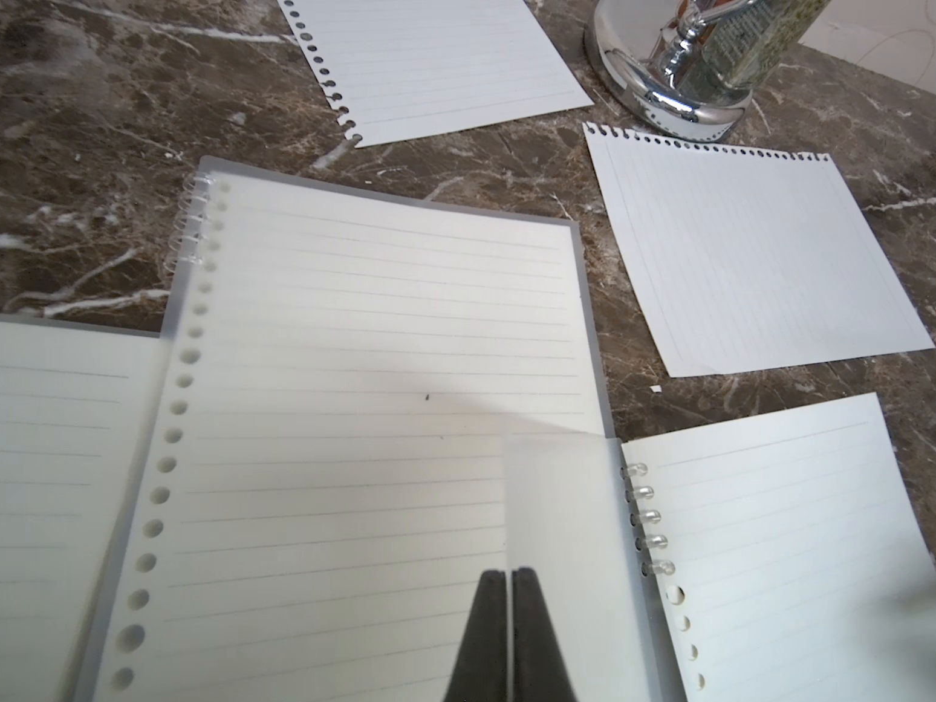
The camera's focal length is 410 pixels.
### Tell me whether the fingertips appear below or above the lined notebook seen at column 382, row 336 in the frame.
below

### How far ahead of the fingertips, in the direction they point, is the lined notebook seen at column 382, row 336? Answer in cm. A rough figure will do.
10cm

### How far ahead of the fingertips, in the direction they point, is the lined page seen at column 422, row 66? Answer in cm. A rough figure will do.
25cm

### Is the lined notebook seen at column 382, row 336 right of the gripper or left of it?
left

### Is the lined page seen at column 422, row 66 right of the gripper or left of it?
left

